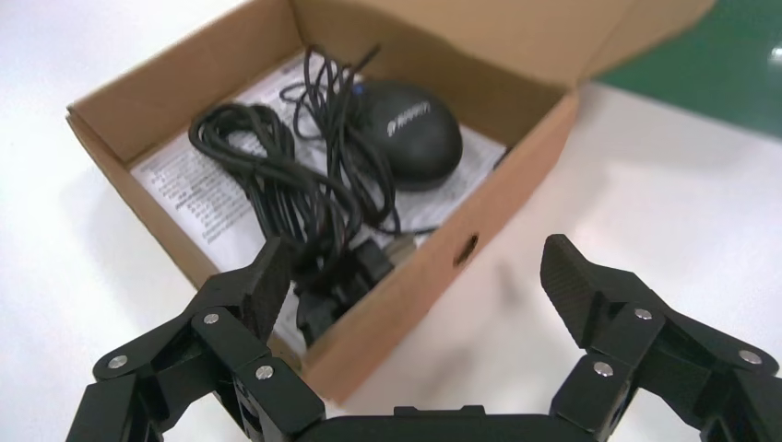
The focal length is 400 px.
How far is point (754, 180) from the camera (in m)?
0.22
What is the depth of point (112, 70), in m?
0.36
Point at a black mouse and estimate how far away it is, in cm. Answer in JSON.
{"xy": [408, 124], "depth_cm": 22.0}
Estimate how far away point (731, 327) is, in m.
0.18
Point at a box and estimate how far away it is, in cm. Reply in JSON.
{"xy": [501, 54], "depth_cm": 21.9}
